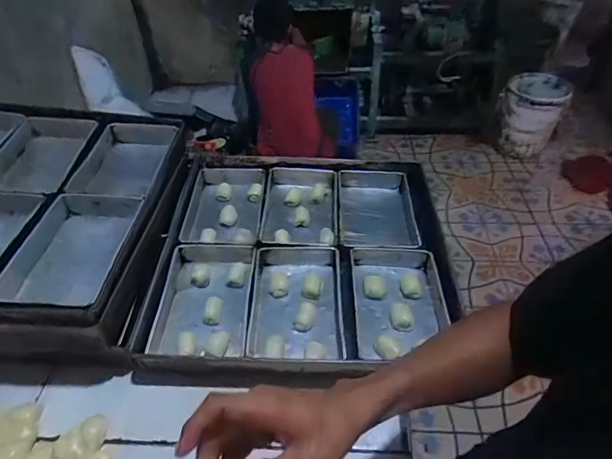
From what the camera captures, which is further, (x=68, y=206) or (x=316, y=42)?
(x=316, y=42)

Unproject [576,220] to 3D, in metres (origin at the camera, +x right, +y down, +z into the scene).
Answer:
(1.353, -0.047, 2.170)

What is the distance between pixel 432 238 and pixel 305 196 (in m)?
1.389

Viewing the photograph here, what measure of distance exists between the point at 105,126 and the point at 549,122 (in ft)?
7.630

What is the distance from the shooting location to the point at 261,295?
69.7 centimetres

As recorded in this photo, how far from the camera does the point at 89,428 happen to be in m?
0.538

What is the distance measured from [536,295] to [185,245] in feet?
1.753

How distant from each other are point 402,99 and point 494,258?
1.276 meters

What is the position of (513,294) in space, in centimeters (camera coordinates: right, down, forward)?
(82.1, 25.8, 170.7)

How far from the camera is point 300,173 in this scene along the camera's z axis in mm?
894

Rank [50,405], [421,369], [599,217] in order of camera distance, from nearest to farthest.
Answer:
[421,369] → [50,405] → [599,217]

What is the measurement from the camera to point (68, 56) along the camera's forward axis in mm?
2322

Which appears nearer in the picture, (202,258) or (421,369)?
(421,369)

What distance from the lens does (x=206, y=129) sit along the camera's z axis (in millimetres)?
2763

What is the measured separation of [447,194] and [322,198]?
1598 mm

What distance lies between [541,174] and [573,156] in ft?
0.693

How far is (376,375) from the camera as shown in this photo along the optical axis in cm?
38.8

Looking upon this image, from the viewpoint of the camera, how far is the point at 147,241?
65.4cm

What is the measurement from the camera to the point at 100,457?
1.709 ft

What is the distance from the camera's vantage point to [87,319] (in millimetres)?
512

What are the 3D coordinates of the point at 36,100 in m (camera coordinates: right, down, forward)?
(-1.126, -0.539, 1.752)

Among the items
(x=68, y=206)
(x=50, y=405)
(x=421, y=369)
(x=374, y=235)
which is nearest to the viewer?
(x=421, y=369)
